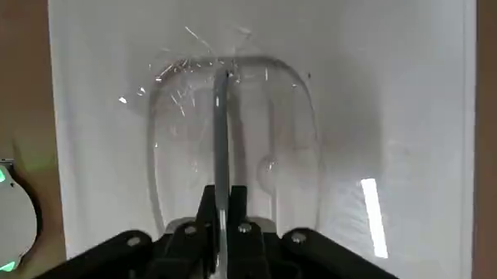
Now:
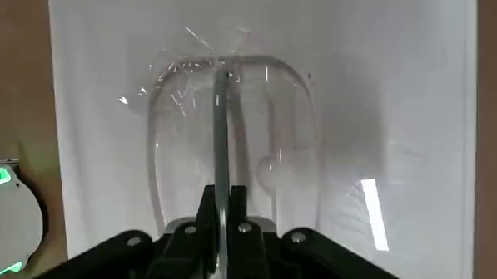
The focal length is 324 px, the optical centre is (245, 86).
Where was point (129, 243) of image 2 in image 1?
on the gripper
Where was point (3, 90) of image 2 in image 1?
out of view
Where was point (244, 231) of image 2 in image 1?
on the gripper
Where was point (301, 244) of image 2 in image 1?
on the gripper
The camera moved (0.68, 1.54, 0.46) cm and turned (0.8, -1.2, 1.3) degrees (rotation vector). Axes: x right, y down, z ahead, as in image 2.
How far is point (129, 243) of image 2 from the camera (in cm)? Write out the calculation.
Match in image 1: it moves with the camera, so can't triangulate
Estimated depth ≈ 10.1 cm
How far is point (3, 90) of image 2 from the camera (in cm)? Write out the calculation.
Match in image 1: out of view, so can't triangulate
Estimated depth ≈ 53.5 cm
